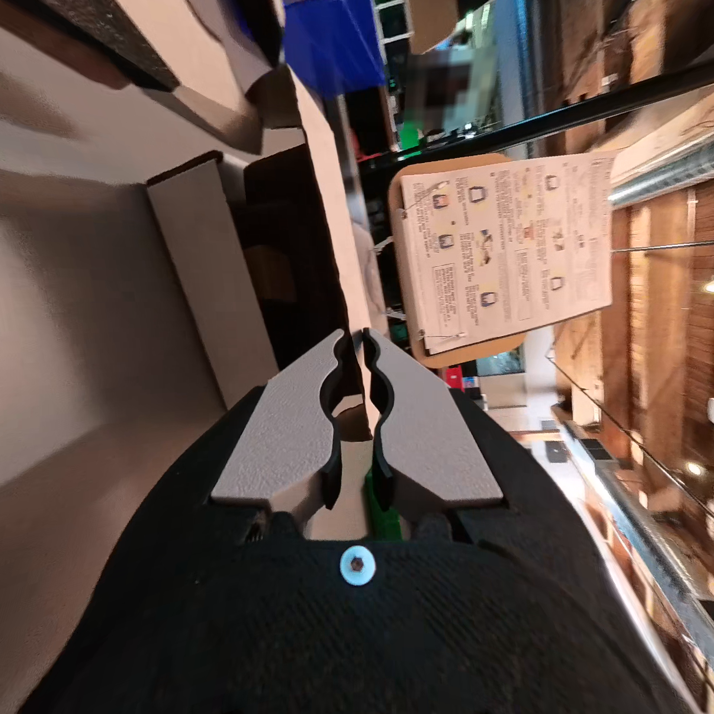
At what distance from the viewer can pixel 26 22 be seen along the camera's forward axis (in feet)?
0.283

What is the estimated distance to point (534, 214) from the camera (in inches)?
21.00

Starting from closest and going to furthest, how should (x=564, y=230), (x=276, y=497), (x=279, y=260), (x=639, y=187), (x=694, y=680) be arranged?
(x=276, y=497) → (x=279, y=260) → (x=564, y=230) → (x=639, y=187) → (x=694, y=680)

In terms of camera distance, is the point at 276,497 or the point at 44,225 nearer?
the point at 276,497

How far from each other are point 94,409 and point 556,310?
685mm

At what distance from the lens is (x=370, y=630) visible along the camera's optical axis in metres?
0.043

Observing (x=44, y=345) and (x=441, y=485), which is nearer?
(x=441, y=485)

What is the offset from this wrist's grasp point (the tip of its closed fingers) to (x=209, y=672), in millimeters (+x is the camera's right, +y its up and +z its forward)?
(-19, -56, -113)

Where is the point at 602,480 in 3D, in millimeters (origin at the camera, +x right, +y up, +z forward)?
(3602, -1811, 4400)

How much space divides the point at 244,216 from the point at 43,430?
0.489ft

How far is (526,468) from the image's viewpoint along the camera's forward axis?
70mm

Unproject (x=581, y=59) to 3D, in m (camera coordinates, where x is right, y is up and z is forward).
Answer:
(3.427, 4.538, 4.567)

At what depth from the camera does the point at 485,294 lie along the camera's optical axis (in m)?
0.539

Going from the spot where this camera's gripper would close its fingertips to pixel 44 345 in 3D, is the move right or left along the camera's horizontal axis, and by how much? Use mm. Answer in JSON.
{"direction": "left", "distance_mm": 127}

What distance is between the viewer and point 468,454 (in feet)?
0.240

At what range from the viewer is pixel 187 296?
185 mm

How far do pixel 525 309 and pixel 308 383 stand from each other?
58.1 cm

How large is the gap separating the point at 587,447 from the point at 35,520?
6344 millimetres

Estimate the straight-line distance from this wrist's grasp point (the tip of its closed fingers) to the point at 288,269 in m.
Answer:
0.093

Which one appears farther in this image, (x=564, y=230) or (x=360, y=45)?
(x=564, y=230)

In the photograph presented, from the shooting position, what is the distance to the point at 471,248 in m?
0.517

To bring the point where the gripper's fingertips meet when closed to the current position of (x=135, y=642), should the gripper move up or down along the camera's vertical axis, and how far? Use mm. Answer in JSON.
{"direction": "down", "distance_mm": 54}

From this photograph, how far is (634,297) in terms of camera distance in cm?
448.2

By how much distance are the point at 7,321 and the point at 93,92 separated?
0.128 m

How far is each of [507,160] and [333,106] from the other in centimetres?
32.9

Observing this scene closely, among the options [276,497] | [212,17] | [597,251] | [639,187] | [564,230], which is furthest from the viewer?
[639,187]

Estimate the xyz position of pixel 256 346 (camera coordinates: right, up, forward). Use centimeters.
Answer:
(-6.0, 0.7, 17.9)
